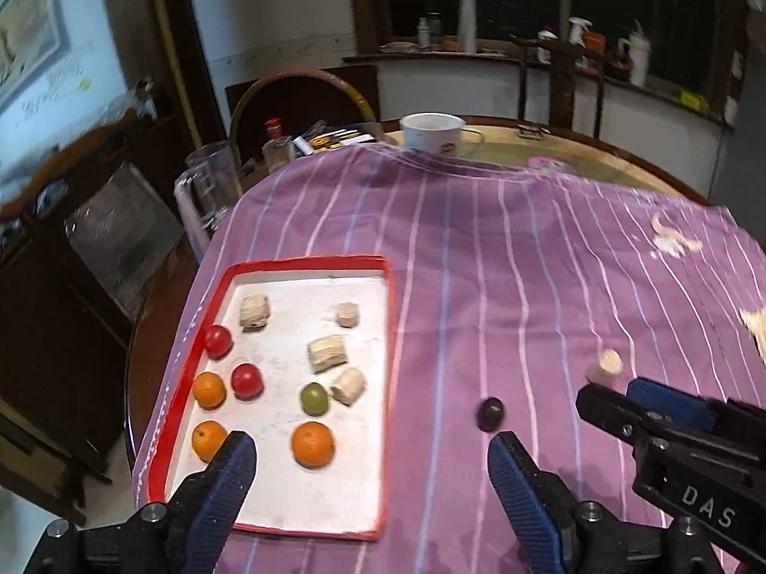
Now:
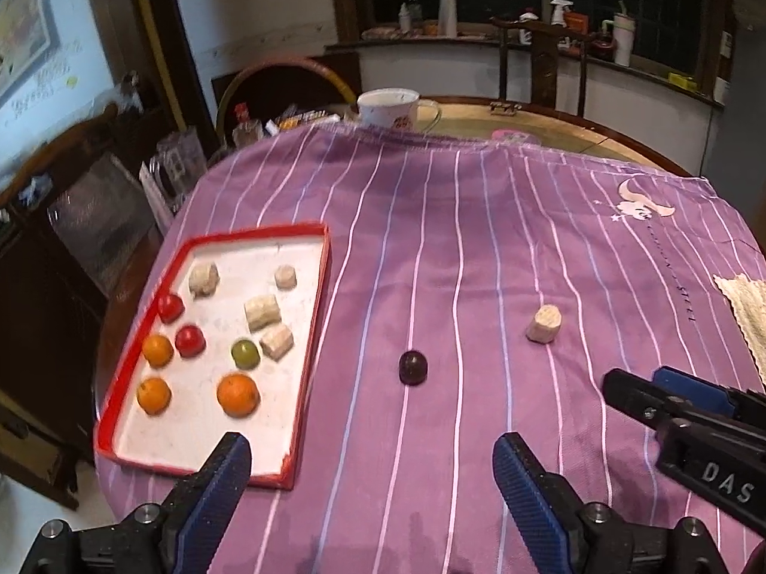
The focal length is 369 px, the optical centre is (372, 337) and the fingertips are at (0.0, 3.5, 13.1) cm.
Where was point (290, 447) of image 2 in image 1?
[378, 503]
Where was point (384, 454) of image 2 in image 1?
[470, 505]
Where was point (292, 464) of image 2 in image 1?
[382, 521]
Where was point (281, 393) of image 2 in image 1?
[358, 442]
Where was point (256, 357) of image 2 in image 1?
[326, 402]
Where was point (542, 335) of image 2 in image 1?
[604, 380]
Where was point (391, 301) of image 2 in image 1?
[461, 344]
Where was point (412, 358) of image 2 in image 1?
[493, 406]
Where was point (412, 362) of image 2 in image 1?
[494, 411]
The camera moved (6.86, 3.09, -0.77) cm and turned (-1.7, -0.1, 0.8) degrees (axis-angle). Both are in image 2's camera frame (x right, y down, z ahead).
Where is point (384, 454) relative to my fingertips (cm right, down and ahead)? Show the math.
Same point in image 1: (470, 505)
Lens distortion: too large to triangulate
Depth ≈ 27.1 cm
Right of the camera ≈ 0.9 cm
Down from the camera ≈ 8.9 cm
Offset = (right, down, depth) - fingertips = (0.9, 8.9, 27.1) - (0.0, 3.5, 13.1) = (0.9, 5.4, 14.0) cm
Between the fingers? no
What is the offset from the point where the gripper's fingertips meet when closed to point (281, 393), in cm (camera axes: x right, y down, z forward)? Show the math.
Same point in image 1: (358, 442)
Lens distortion: small
Without the rotation = (358, 442) rotated by (1.7, 0.1, -0.8) degrees = (360, 430)
Parallax in x = 360 - 281 = 79 px
Pixels from centre = 360 - 372 = -12 px
Depth = (focal length · move right - pixels from centre · move ahead) / parallax = (369 · 6.86 - (-12) · (-0.77)) / 79 = (2531.34 - 9.24) / 79 = 2522.1 / 79 = 31.9 cm
Right of the camera ≈ -8.1 cm
Down from the camera ≈ 5.0 cm
Offset = (right, down, depth) - fingertips = (-8.1, 5.0, 31.9) - (0.0, 3.5, 13.1) = (-8.1, 1.5, 18.8) cm
Between the fingers? no
